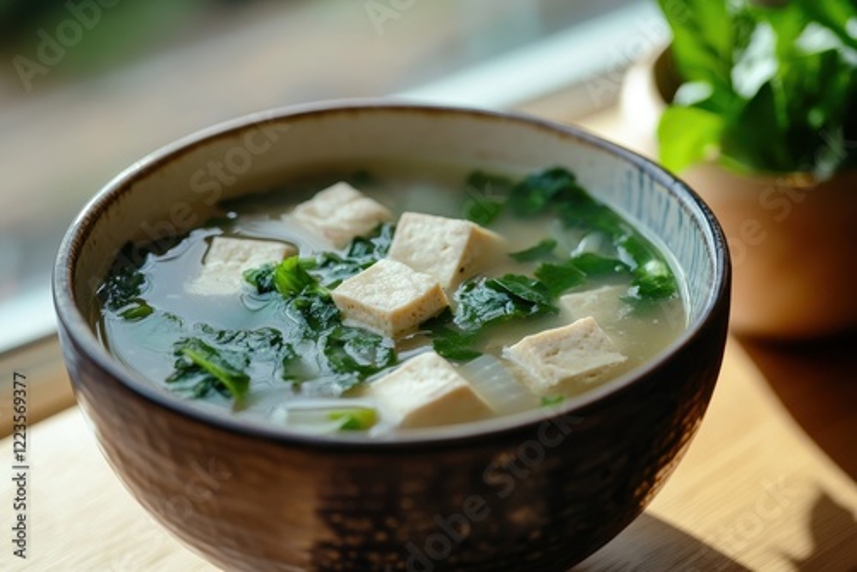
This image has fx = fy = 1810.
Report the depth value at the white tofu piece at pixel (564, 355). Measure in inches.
15.5
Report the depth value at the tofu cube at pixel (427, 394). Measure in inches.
14.7
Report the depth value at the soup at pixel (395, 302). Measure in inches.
16.0
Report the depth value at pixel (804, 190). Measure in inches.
18.9
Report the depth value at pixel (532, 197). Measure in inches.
18.3
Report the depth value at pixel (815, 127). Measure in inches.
20.0
